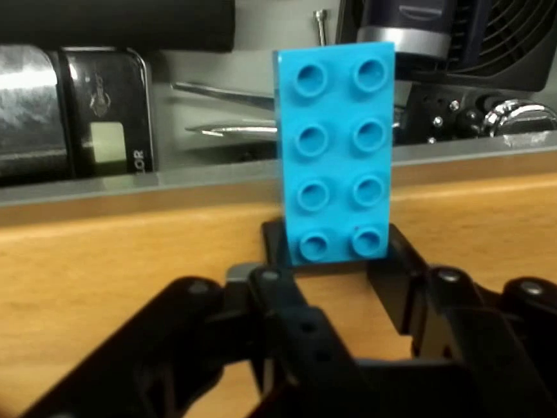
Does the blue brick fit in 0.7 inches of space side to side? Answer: no
